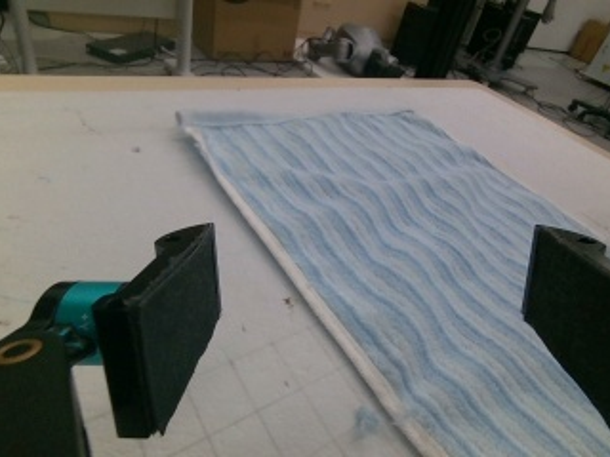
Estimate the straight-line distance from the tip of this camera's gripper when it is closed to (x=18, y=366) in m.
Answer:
0.079

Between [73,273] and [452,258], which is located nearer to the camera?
[73,273]

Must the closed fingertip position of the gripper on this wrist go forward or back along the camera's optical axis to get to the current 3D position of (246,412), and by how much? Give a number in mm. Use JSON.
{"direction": "forward", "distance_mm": 44}

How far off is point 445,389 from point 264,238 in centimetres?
12.1

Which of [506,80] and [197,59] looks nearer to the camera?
[197,59]

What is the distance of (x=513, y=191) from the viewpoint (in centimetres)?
36.3

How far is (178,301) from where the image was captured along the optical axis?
0.079 m

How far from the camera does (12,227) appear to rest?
0.203 m

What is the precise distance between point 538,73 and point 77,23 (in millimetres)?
3542

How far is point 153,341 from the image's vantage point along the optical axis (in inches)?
2.75

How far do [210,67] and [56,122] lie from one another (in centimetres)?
195.6

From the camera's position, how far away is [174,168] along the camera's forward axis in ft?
0.890

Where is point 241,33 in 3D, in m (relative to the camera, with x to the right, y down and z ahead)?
(-0.327, -1.011, 2.147)

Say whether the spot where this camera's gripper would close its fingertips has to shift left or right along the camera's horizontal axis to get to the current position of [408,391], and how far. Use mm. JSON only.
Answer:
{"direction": "right", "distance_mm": 27}

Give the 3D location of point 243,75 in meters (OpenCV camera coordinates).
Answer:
(-0.305, -0.764, 2.070)

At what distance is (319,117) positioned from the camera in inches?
15.08

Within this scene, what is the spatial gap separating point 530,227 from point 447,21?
4.183 feet

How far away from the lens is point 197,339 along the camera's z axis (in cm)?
8.7

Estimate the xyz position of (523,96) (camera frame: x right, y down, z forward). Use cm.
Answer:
(163.5, -99.3, 297.9)

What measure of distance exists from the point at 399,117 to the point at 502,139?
0.461ft

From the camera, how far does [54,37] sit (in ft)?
6.450

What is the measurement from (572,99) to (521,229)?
358.2 centimetres

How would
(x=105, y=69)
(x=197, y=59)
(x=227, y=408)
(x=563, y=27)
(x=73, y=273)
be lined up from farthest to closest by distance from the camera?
(x=563, y=27) → (x=197, y=59) → (x=105, y=69) → (x=73, y=273) → (x=227, y=408)

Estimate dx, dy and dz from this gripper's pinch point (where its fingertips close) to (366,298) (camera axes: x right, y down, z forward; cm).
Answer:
(1.5, 3.0, 10.3)

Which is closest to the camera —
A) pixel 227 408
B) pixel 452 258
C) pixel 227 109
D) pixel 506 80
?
pixel 227 408

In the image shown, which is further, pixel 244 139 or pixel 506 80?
pixel 506 80

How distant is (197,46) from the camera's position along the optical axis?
222.8 centimetres
